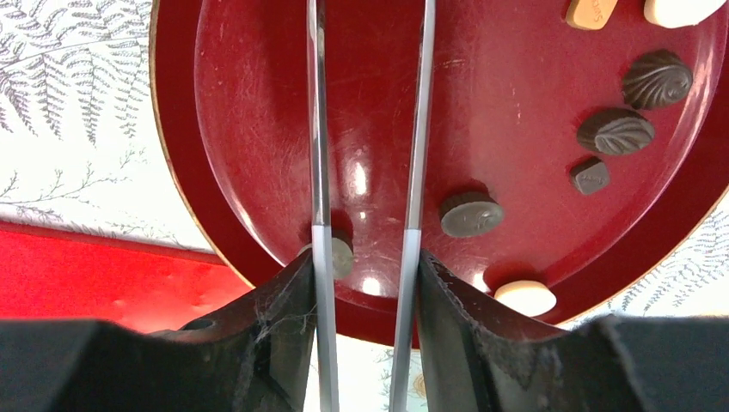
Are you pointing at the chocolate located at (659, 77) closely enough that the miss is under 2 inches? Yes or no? No
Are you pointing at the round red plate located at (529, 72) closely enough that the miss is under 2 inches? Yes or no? No
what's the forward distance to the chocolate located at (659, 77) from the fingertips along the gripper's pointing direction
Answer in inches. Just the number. 3.3
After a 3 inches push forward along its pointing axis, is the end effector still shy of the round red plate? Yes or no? Yes
